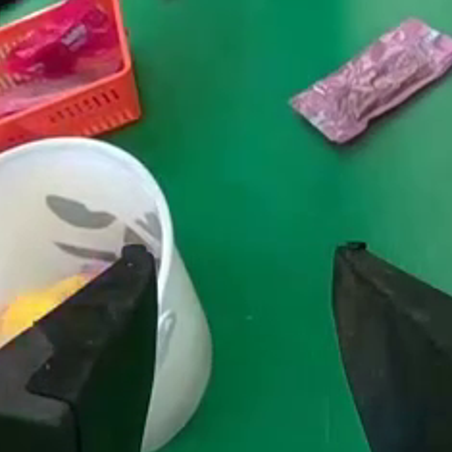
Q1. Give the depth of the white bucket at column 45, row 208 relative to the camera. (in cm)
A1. The white bucket at column 45, row 208 sits about 34.2 cm away.

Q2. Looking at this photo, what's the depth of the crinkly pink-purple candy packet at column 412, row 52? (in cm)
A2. Around 41.7 cm.

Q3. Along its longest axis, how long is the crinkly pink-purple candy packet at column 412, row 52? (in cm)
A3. 11.0 cm or so.

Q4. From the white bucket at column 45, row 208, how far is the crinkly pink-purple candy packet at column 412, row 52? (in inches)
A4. Close to 10.2 in.

